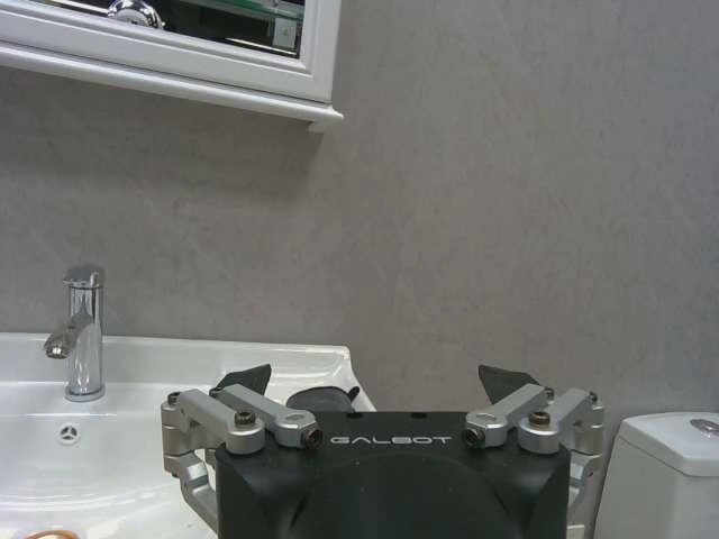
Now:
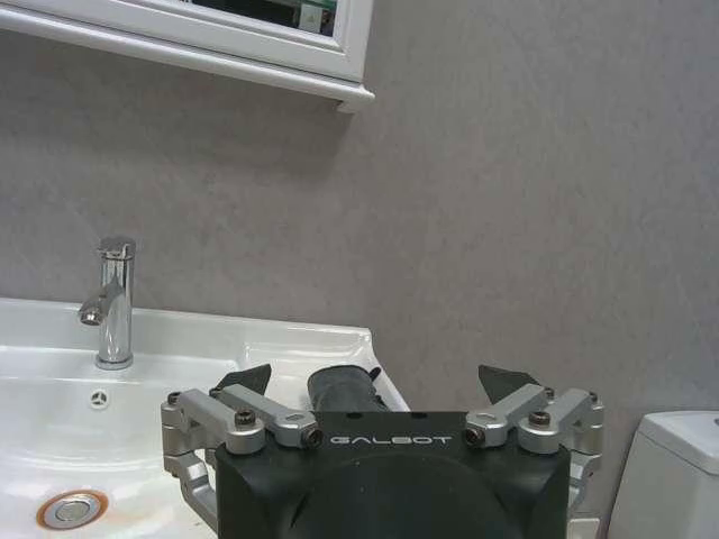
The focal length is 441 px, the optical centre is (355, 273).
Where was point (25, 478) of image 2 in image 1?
out of view
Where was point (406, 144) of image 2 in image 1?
[378, 161]
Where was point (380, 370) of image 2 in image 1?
[359, 389]
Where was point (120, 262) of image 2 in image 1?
[89, 291]
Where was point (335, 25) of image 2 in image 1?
[301, 48]
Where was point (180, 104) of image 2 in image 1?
[147, 128]
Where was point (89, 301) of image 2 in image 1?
[55, 333]
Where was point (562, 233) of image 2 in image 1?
[535, 243]
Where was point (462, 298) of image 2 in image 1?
[439, 311]
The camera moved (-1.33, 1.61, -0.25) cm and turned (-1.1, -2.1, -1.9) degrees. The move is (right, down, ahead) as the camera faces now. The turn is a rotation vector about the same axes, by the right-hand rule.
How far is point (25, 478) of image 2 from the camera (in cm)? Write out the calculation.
Same point in image 1: out of view, so can't triangulate
Depth ≈ 55.5 cm
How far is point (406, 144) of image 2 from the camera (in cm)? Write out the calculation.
Same point in image 1: (378, 161)
Lens distortion: small
Without the rotation = (378, 161) rotated by (1.1, 2.1, 1.9) degrees = (398, 153)
Parallax in y = 153 - 144 = 9 px, too small to triangulate
Depth ≈ 76.5 cm
